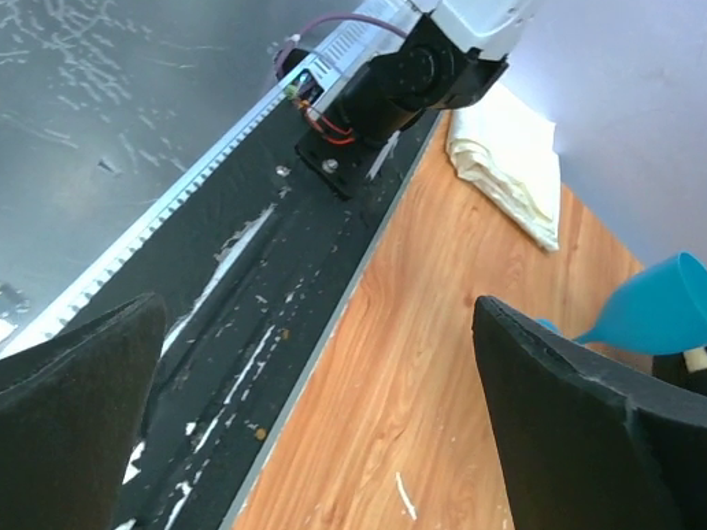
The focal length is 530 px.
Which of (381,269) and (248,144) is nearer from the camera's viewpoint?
(248,144)

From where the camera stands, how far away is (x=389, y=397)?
1.402ft

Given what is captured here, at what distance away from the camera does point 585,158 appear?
803 mm

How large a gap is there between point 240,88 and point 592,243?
0.554 m

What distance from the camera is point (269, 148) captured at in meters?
0.452

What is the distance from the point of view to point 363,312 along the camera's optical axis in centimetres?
44.7

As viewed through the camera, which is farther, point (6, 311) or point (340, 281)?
point (340, 281)

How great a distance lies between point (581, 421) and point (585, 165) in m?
0.809

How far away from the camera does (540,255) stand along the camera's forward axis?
66.5 cm

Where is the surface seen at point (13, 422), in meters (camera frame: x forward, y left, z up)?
(0.080, 0.051, -0.024)

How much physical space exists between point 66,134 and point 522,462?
348mm

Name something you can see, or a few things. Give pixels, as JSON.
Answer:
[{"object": "light-blue glass", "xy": [666, 304]}]

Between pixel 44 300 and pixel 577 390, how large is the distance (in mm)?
299

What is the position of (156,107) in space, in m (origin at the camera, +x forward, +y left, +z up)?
(0.398, 0.151, 0.121)

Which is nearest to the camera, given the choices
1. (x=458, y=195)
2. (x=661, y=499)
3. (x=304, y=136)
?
(x=661, y=499)

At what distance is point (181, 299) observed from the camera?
35.0cm

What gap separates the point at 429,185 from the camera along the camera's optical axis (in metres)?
0.583

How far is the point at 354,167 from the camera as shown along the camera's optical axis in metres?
0.503
